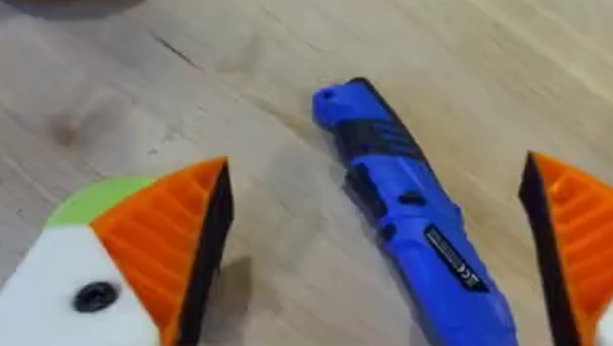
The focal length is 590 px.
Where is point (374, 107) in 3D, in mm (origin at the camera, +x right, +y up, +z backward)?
(44, 43, -376)

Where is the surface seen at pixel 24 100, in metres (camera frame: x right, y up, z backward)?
(-0.167, 0.044, -0.370)

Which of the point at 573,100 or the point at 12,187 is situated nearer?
the point at 12,187

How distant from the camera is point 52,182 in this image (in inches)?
14.10

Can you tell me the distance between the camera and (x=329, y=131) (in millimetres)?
400

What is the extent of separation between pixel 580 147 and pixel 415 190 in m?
0.168

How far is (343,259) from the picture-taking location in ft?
1.235

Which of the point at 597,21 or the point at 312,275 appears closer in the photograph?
the point at 312,275

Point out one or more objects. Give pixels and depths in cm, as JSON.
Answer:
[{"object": "screwdriver", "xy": [415, 226], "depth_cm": 35.1}]

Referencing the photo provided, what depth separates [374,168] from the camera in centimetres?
36.4

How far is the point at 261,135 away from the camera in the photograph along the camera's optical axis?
39.1 cm

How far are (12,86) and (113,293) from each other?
11.38 inches

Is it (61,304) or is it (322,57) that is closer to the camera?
(61,304)

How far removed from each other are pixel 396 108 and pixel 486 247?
0.378 ft

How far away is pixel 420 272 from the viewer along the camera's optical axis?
34.7 cm

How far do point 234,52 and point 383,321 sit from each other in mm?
203

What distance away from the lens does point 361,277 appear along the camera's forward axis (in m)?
0.375

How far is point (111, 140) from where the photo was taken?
372mm
